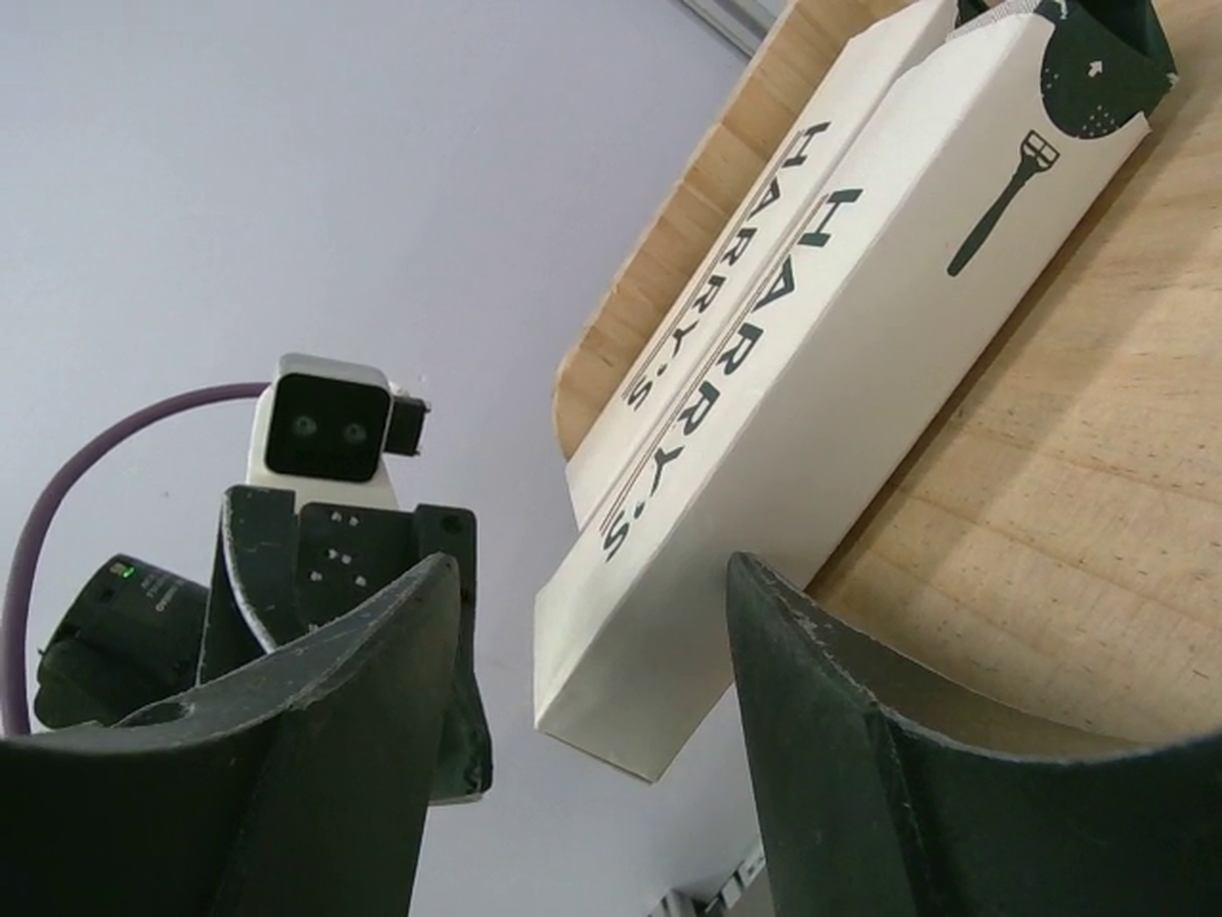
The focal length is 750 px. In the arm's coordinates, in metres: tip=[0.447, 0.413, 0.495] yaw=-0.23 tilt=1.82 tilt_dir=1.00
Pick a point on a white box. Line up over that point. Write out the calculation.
White box: at (871, 319)
Where the gripper would land: (621, 584)
Error right in the picture ~ 0.069 m
Error up in the picture ~ 0.009 m
Picture right, in the arm's axes = (cos(yaw), sin(yaw)) = (cos(-0.23), sin(-0.23)) = (0.974, -0.228)
Picture up, in the arm's axes = (-sin(yaw), cos(yaw)) = (0.228, 0.974)
Move = error right * picture right + error up * picture up = 0.069 * (0.974, -0.228) + 0.009 * (0.228, 0.974) = (0.069, -0.007) m
Goal = tip + move = (0.447, 0.413) + (0.069, -0.007) = (0.516, 0.406) m
Distance to move = sqrt(0.069**2 + (-0.007)**2) = 0.069 m
Lined up before moving (within 0.02 m)? 0.069 >= 0.02, so no
